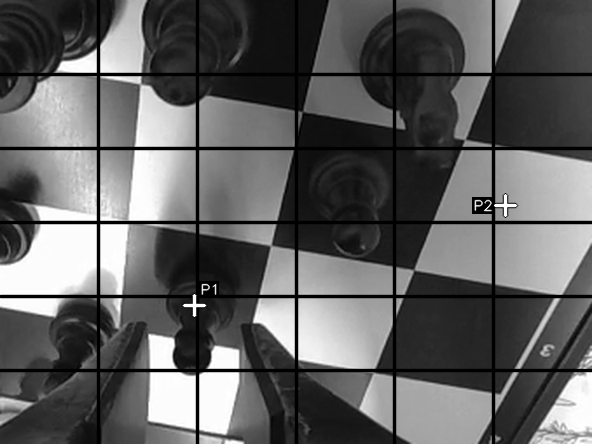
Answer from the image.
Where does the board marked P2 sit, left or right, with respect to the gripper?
right

